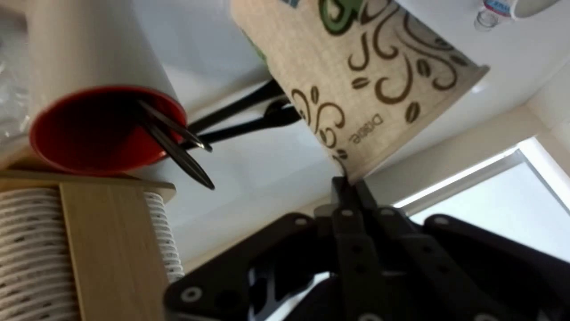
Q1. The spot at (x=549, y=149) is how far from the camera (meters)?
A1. 1.016 m

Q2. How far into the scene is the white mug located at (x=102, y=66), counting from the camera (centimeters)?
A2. 17.8 cm

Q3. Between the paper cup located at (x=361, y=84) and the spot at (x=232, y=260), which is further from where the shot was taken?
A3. The paper cup located at (x=361, y=84)

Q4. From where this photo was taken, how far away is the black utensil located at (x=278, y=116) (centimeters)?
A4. 45.4 cm

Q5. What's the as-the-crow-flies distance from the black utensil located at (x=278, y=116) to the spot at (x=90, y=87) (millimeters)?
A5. 301 mm

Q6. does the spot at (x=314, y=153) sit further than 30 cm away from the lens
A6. Yes

